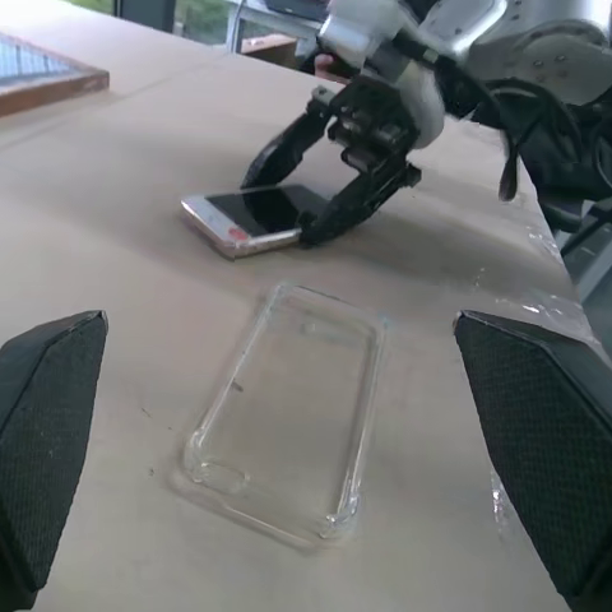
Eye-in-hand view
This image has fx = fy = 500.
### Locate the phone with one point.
253,213

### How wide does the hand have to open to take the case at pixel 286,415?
about 56 millimetres

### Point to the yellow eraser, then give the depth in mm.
not visible

